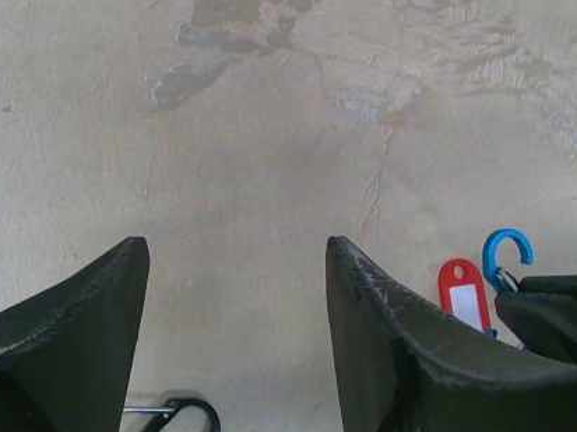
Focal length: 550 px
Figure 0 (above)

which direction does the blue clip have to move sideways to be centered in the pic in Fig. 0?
Left.
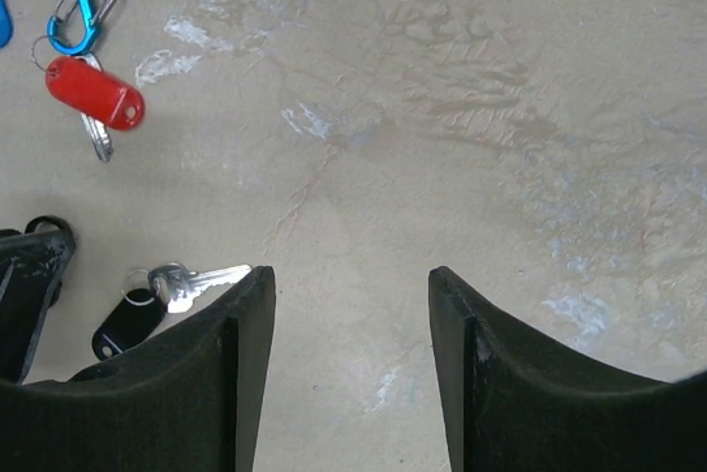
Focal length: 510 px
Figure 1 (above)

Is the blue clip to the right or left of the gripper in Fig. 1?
Left.
